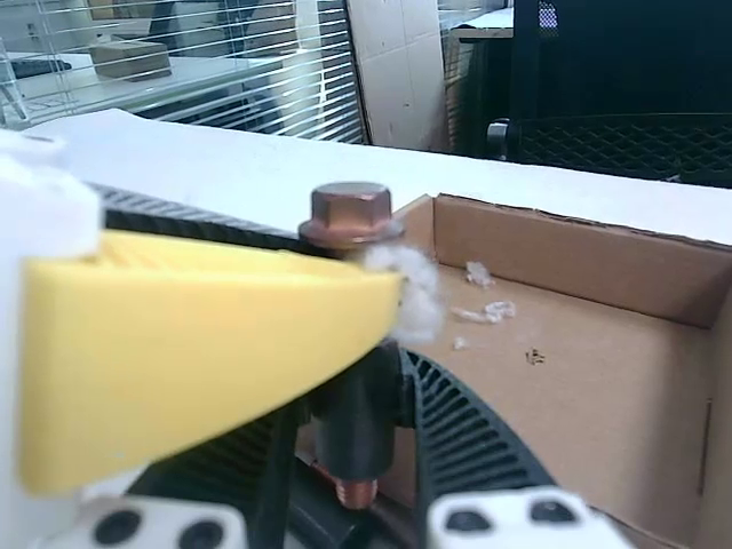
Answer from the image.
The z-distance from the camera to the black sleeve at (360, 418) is 11.8 centimeters.
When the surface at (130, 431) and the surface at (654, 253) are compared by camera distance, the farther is the surface at (654, 253).
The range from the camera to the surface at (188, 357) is 6.9 centimeters.
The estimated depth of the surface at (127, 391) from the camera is 6.4 centimeters.
